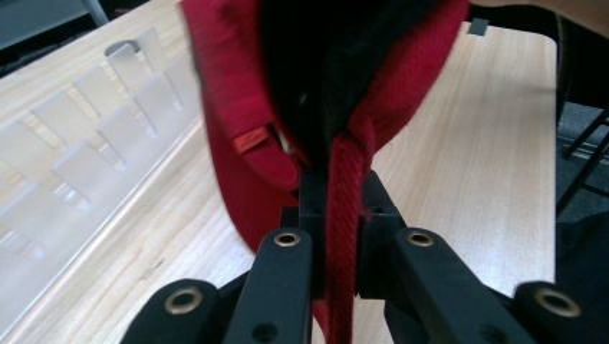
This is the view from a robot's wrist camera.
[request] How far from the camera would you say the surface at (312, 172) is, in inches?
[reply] That's 4.1 inches.
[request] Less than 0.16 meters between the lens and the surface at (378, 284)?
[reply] Yes
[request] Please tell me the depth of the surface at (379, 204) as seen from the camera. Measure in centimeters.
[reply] I'd estimate 8.7 centimeters.
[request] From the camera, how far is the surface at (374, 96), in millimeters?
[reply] I'd estimate 74 millimeters.
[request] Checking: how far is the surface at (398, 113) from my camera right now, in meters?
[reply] Roughly 0.078 meters from the viewpoint.
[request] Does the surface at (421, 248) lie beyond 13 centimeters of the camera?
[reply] No
